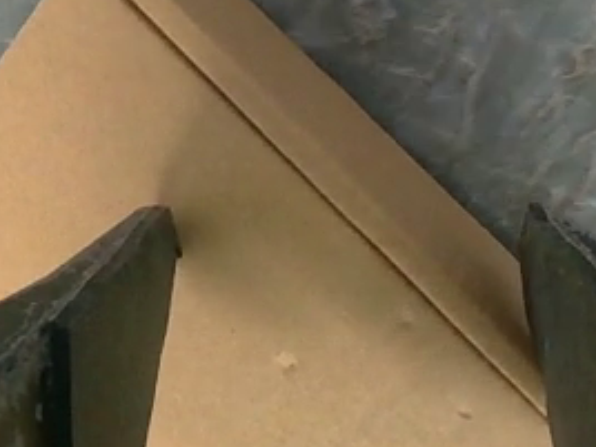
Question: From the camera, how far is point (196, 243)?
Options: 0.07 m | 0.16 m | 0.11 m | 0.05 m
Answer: 0.16 m

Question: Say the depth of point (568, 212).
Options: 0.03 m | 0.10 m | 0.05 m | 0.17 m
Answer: 0.17 m

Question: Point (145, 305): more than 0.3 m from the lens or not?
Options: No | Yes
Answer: No

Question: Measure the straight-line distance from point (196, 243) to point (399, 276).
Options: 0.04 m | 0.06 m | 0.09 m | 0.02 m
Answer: 0.04 m

